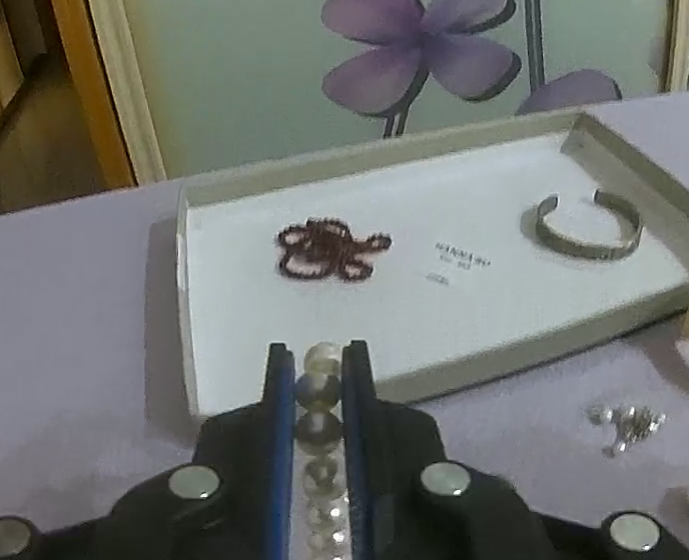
The estimated depth of pixel column 464, row 255 from the camera is 13.7 inches.
The extra depth of pixel column 682, row 141 over pixel column 381, row 518 is 13.7 inches.
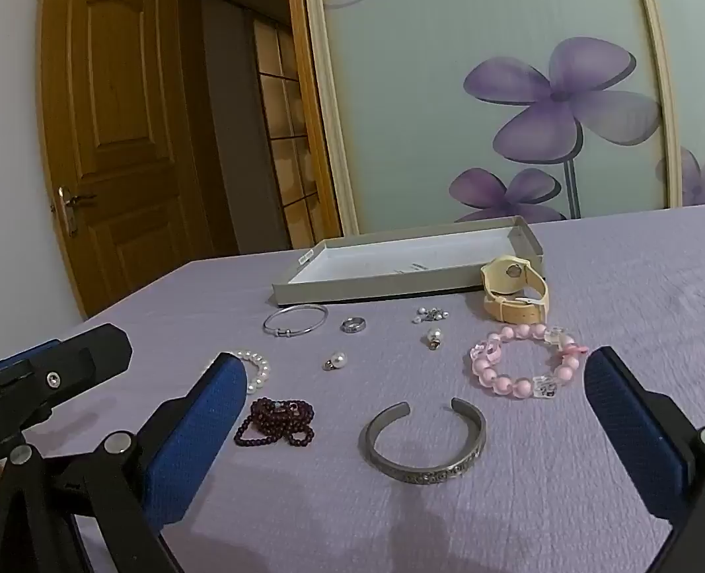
The estimated depth of pixel column 425, row 314 from the camera is 14.8 inches.
The extra depth of pixel column 390, row 271 over pixel column 291, row 550 is 13.4 inches.
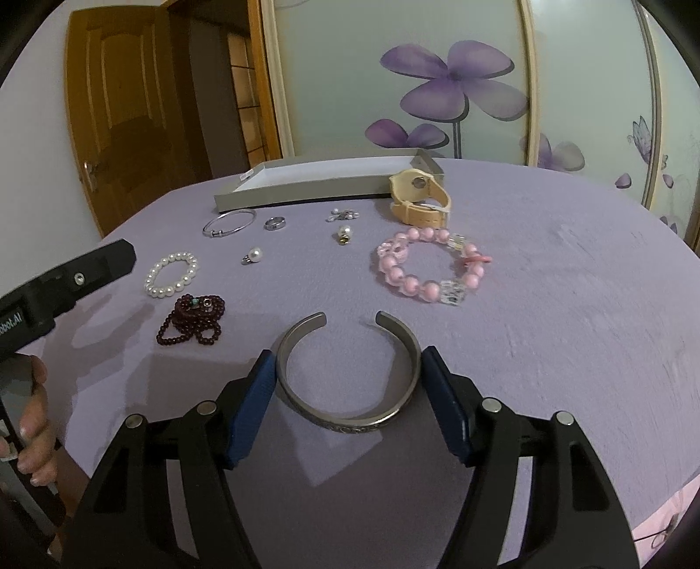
The estimated depth of pixel column 264, row 384 from the camera is 3.9 inches.
The extra depth of pixel column 248, row 97 over pixel column 187, row 315 is 83.3 inches.
